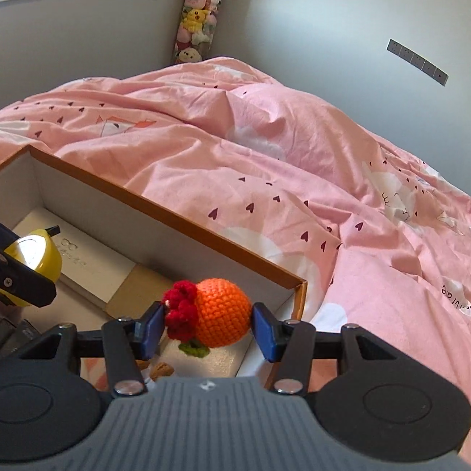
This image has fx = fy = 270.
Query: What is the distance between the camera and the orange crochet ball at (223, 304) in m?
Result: Approx. 0.130m.
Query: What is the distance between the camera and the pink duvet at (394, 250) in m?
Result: Approx. 0.346m.
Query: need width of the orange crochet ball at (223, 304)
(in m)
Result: Approx. 0.026m.
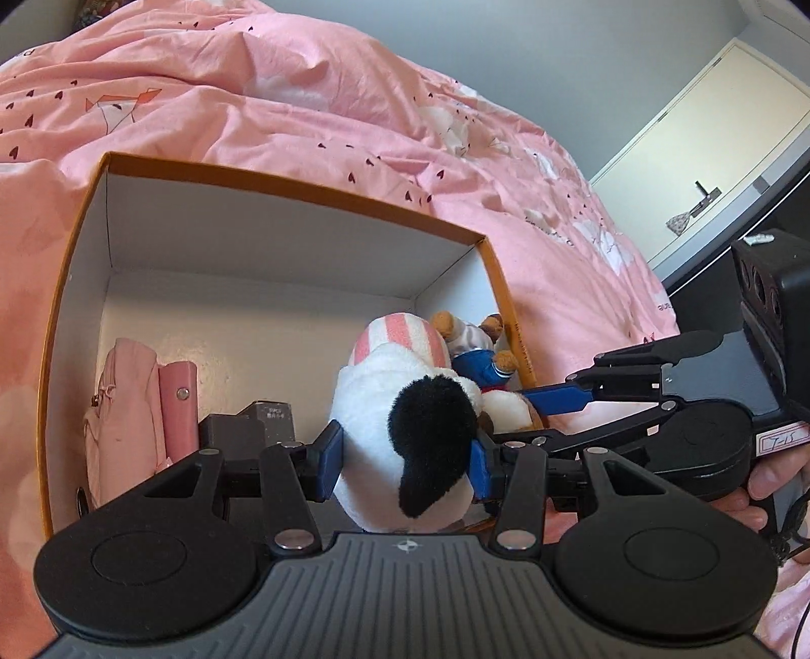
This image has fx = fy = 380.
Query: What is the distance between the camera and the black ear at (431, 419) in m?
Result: Approx. 0.127m.
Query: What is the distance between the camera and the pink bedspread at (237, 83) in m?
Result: Approx. 0.433m.
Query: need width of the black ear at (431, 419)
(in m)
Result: Approx. 0.027m.
